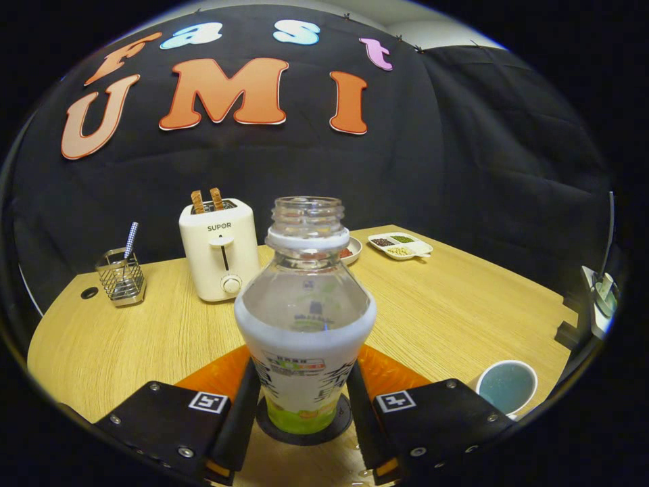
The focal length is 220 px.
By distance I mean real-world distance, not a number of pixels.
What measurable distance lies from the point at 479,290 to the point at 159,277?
0.70m

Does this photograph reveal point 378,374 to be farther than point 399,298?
No

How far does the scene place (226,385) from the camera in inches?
2.97

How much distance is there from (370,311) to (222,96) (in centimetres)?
67.8

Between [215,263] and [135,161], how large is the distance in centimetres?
43.8

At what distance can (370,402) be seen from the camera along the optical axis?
2.69 inches

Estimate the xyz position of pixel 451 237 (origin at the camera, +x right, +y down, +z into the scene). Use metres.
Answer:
(0.711, -0.048, 1.098)

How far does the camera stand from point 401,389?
7.5cm

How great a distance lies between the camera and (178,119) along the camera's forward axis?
0.40 meters

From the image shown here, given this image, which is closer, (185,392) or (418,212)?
(185,392)

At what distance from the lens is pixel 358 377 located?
9.2 cm

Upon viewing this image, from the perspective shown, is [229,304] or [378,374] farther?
[229,304]

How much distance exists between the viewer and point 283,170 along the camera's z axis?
610 mm

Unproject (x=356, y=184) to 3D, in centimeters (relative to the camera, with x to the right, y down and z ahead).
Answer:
(11.7, -23.9, 76.1)

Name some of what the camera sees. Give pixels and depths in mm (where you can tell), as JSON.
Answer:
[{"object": "wooden table", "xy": [136, 338], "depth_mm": 205}, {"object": "cup", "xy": [507, 387]}, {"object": "cream toaster", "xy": [219, 253], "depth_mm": 304}, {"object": "bottle", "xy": [304, 325], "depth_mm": 73}, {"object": "white divided dish", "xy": [401, 245], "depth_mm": 599}, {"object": "wire holder", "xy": [121, 276]}]

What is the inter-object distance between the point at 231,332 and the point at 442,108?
143.0 centimetres

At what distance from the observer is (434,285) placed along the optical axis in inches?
16.97

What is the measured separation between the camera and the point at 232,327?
0.917ft
